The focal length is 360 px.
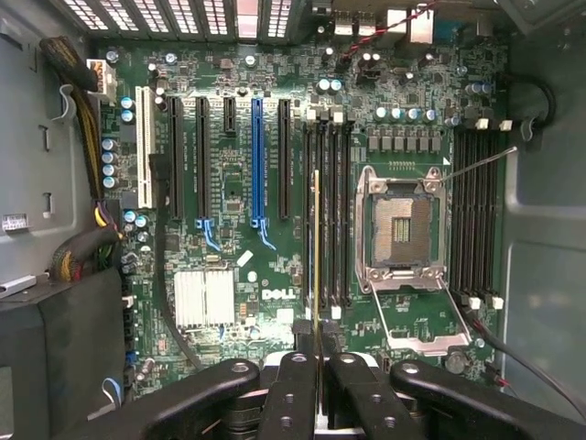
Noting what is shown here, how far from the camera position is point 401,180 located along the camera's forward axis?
287 millimetres

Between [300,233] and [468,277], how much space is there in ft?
0.479

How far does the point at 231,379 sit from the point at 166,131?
8.64 inches

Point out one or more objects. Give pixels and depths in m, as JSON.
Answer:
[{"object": "open processor socket", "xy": [403, 230], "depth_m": 0.293}]

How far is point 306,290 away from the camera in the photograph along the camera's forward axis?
0.945 ft

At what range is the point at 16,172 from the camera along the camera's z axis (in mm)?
181

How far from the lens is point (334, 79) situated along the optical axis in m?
0.280

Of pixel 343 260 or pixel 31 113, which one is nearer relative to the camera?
pixel 31 113

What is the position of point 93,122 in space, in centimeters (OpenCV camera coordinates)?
(-13.6, -7.0, 24.6)

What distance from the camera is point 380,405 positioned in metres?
0.082

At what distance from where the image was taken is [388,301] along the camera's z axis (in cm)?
29.8

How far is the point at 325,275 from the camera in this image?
28.7cm

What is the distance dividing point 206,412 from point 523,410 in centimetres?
7.5

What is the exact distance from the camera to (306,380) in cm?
9.5

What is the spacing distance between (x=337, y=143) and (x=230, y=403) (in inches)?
8.71

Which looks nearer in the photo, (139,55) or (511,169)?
(139,55)

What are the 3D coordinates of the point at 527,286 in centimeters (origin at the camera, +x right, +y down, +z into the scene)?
(18.5, 4.9, 28.1)

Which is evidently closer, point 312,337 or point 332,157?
point 312,337
